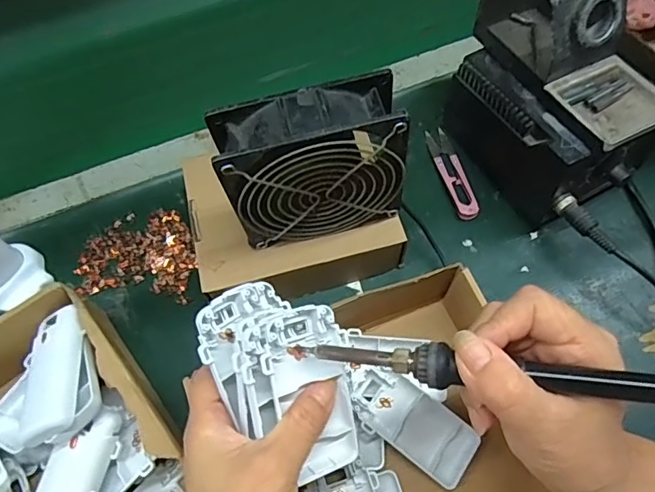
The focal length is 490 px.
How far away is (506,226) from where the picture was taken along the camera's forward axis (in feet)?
1.465

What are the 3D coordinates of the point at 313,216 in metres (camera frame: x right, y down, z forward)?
(-0.010, -0.022, 0.358)

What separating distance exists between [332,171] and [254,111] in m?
0.061

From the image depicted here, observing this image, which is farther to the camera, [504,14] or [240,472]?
[504,14]

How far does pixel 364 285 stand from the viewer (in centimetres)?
43.1

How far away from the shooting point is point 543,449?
0.229m

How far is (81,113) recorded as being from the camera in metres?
0.741

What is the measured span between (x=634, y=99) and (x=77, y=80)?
0.712 metres

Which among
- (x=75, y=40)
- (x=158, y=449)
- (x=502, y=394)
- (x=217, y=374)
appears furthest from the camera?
(x=75, y=40)

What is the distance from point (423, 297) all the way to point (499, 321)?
135 millimetres

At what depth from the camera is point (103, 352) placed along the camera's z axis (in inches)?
13.23

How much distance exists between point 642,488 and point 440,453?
5.12 inches

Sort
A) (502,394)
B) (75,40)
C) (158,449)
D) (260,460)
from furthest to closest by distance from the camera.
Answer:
1. (75,40)
2. (158,449)
3. (260,460)
4. (502,394)

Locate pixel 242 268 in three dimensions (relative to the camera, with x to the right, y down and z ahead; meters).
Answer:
(-0.065, 0.017, 0.380)

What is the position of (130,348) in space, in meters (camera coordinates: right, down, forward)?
(-0.164, 0.085, 0.410)

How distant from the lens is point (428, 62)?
53.3 centimetres

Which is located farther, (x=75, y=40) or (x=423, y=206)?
(x=75, y=40)

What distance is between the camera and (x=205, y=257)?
1.262ft

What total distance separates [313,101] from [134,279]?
241 mm

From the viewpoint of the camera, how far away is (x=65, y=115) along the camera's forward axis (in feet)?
2.386

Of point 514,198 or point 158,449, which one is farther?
point 514,198

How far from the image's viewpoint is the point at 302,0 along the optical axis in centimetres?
73.5

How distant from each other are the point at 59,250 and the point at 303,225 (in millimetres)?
242
